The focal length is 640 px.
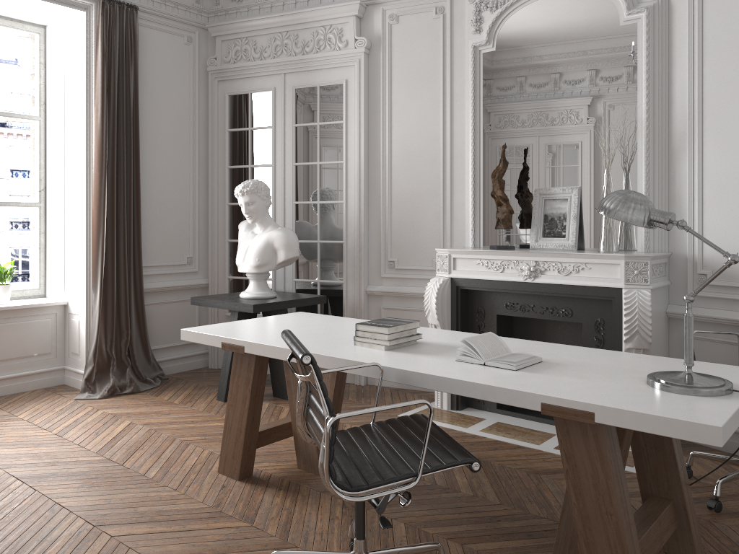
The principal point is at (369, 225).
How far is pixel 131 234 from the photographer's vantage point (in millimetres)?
5190

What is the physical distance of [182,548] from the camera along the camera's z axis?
259 cm

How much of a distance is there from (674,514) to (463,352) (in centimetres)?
103

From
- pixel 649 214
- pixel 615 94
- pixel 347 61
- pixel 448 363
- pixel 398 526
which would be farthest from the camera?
pixel 347 61

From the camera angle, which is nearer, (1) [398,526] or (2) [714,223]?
(1) [398,526]

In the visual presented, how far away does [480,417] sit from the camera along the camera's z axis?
171 inches

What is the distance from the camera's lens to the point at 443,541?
264 centimetres

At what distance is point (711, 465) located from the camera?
3.48 metres

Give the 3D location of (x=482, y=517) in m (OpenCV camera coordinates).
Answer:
(0.51, 1.31, 2.86)

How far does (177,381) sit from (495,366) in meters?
3.60

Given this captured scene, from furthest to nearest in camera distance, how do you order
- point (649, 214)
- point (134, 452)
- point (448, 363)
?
point (134, 452) > point (448, 363) > point (649, 214)

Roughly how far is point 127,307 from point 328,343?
8.90 ft

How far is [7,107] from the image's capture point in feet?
25.5

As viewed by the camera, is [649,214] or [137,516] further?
[137,516]

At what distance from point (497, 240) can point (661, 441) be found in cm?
229

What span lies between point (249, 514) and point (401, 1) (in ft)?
12.9

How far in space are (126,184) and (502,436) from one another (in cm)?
349

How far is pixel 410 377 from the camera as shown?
97.3 inches

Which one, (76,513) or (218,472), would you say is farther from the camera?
(218,472)

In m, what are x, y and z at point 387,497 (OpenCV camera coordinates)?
(0.06, 0.88, 2.05)

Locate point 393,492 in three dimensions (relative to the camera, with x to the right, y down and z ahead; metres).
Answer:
(0.07, 0.82, 1.96)

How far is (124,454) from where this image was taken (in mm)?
3651

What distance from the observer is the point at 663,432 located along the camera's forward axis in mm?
1880
